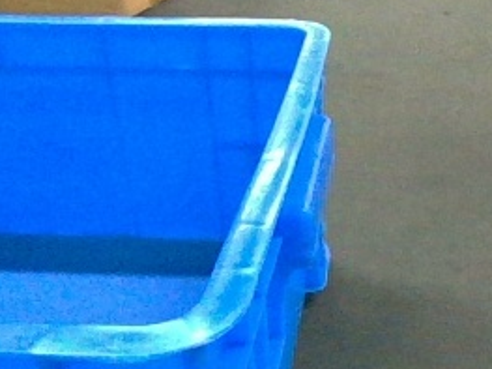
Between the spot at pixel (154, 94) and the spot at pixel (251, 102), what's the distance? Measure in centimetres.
6.3 centimetres
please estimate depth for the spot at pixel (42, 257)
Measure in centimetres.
54.9 centimetres
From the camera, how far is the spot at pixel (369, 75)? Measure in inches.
37.9 inches
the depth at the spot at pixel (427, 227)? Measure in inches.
23.5 inches
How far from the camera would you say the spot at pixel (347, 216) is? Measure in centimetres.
62.0 centimetres
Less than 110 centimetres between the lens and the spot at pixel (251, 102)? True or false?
True
